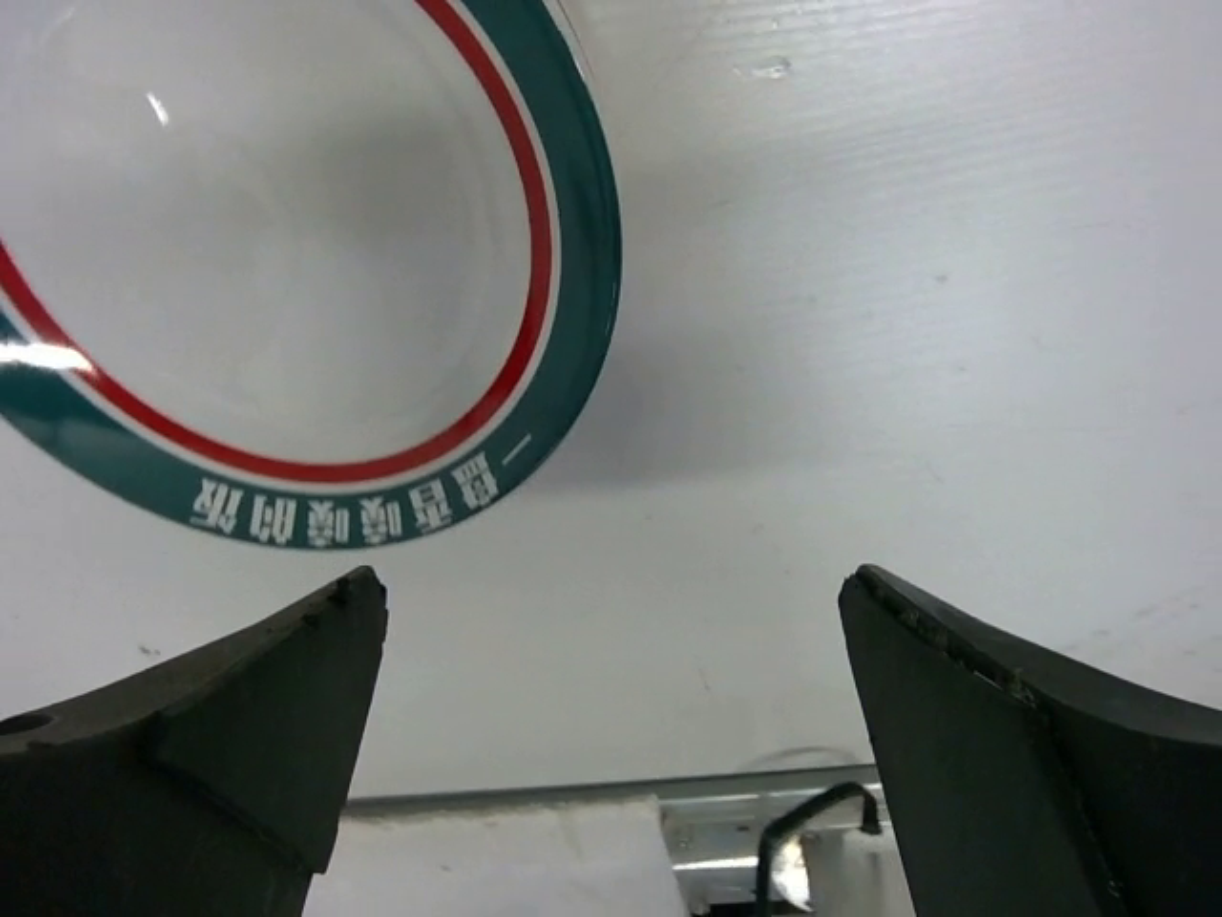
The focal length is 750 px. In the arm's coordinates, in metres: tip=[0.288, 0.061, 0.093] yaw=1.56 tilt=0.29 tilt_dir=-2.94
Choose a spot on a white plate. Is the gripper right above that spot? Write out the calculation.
White plate: pixel (325, 287)
Where the gripper would land: (632, 364)
Error right in the image ≈ -0.093 m
Error up in the image ≈ 0.024 m
Image right, in the arm's axes = (cos(yaw), sin(yaw)) = (cos(1.56), sin(1.56)) = (0.011, 1.000)
Image up, in the arm's axes = (-sin(yaw), cos(yaw)) = (-1.000, 0.011)
Move = error right × image right + error up × image up = -0.093 × (0.011, 1.000) + 0.024 × (-1.000, 0.011) = (-0.025, -0.093) m
Target = tip + move = (0.288, 0.061) + (-0.025, -0.093) = (0.263, -0.032) m
Length of the move = √((-0.025)² + (-0.093)²) = 0.096 m
Lined up (within 0.02 m)? 0.096 ≥ 0.02, so no
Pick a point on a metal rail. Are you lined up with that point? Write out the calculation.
Metal rail: pixel (736, 786)
Where the gripper would land: (632, 364)
Error right in the image ≈ 0.049 m
Error up in the image ≈ -0.221 m
Image right, in the arm's axes = (cos(yaw), sin(yaw)) = (cos(1.56), sin(1.56)) = (0.011, 1.000)
Image up, in the arm's axes = (-sin(yaw), cos(yaw)) = (-1.000, 0.011)
Move = error right × image right + error up × image up = 0.049 × (0.011, 1.000) + (-0.221) × (-1.000, 0.011) = (0.222, 0.047) m
Target = tip + move = (0.288, 0.061) + (0.222, 0.047) = (0.510, 0.108) m
Length of the move = √(0.222² + 0.047²) = 0.227 m
Lined up (within 0.02 m)? 0.227 ≥ 0.02, so no
